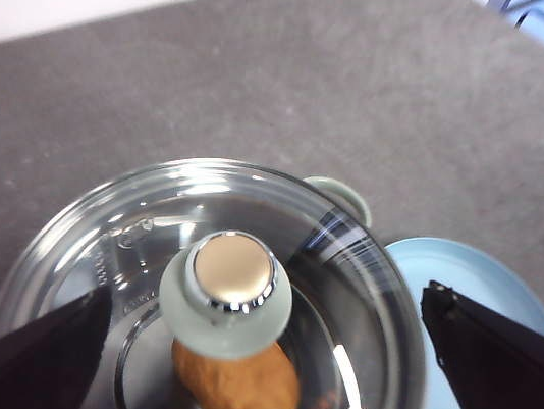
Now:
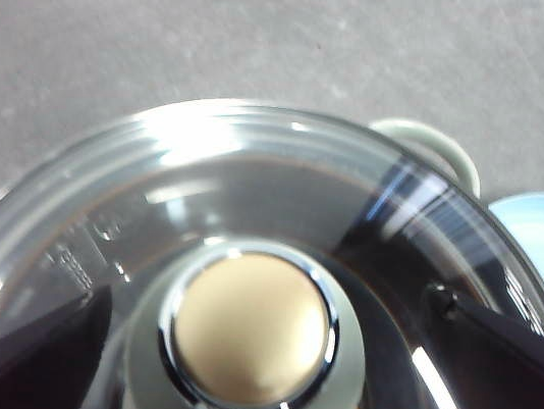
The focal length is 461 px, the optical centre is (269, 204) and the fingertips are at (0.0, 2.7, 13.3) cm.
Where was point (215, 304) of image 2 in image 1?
[216, 255]
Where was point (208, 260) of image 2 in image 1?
[213, 235]
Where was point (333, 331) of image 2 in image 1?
[274, 281]
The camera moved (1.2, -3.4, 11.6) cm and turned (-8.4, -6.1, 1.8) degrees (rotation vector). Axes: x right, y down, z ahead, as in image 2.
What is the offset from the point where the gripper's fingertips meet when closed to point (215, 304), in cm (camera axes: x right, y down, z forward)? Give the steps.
Match in image 1: (216, 255)
Lens distortion: small
Corrected for the turn = (216, 255) rotated by (8.4, 6.1, -1.8) degrees = (266, 188)
Disparity in y = 188 - 304 = -116 px
Pixels from centre = 188 - 204 = -16 px
Depth = (focal length * move down - pixels from centre * move ahead) / disparity = (461 * (-3.4) - (-16) * 11.6) / (-116) = (-1567.4 - (-185.6)) / (-116) = -1381.8 / (-116) = 11.9 cm
Right of the camera = (x - centre x) * depth / focal length = (215 - 269) * 11.9 / 461 = -1.4 cm
Down from the camera = (y - centre y) * depth / focal length = (304 - 204) * 11.9 / 461 = 2.6 cm
Offset = (right, down, depth) - fingertips = (-1.4, 2.6, 11.9) - (0.0, 2.7, 13.3) = (-1.4, -0.1, -1.4) cm
Would the fingertips close on that exact spot? yes
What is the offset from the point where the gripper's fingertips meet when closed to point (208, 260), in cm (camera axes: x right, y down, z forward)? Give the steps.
Match in image 1: (213, 235)
Lens distortion: small
Corrected for the turn = (213, 235) rotated by (8.4, 6.1, -1.8) degrees = (262, 168)
Disparity in y = 168 - 260 = -92 px
Pixels from centre = 168 - 204 = -36 px
Depth = (focal length * move down - pixels from centre * move ahead) / disparity = (461 * (-3.4) - (-36) * 11.6) / (-92) = (-1567.4 - (-417.6)) / (-92) = -1149.8 / (-92) = 12.5 cm
Right of the camera = (x - centre x) * depth / focal length = (208 - 269) * 12.5 / 461 = -1.7 cm
Down from the camera = (y - centre y) * depth / focal length = (260 - 204) * 12.5 / 461 = 1.5 cm
Offset = (right, down, depth) - fingertips = (-1.7, 1.5, 12.5) - (0.0, 2.7, 13.3) = (-1.7, -1.2, -0.8) cm
Would the fingertips close on that exact spot? maybe
